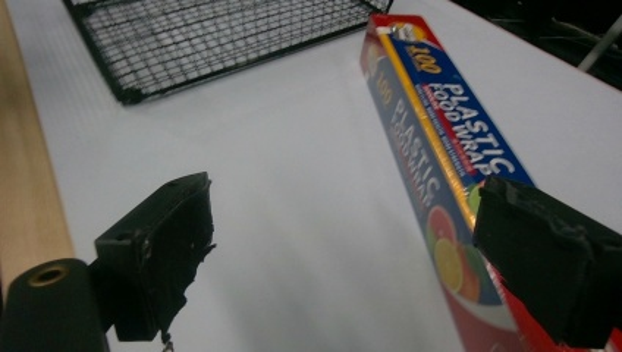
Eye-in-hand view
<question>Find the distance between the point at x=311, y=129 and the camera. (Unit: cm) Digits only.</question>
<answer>28</answer>
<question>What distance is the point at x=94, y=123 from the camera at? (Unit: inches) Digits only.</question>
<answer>10</answer>
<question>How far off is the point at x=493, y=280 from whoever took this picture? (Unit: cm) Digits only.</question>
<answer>15</answer>
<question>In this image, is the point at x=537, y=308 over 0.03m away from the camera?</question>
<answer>Yes.</answer>
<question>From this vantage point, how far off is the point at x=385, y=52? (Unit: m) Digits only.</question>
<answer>0.27</answer>
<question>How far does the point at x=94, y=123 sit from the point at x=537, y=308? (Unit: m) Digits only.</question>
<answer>0.31</answer>
